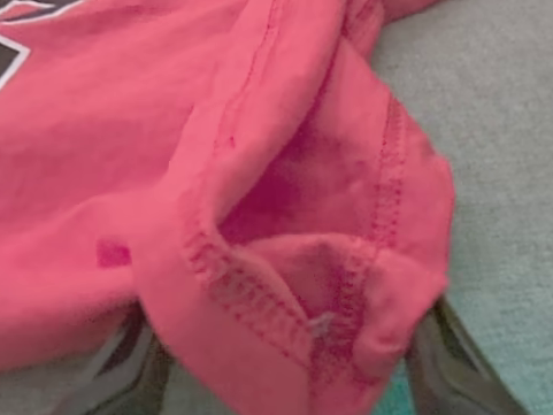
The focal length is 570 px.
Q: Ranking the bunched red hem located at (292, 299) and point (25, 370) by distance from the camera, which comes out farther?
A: point (25, 370)
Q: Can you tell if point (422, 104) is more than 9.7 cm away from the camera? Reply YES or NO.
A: YES
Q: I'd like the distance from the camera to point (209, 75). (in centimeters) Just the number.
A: 15.3
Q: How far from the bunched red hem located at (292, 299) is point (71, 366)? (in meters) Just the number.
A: 0.054
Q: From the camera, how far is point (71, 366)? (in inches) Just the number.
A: 4.6
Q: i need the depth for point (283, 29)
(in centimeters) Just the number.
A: 15.2
